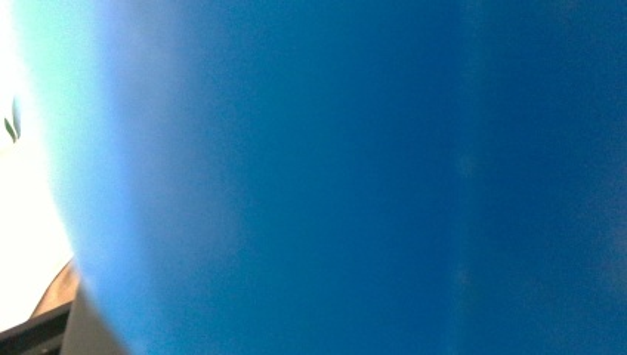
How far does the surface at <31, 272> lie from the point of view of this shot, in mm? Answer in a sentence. The estimated depth of the surface at <31, 272> from the camera is 261 mm.
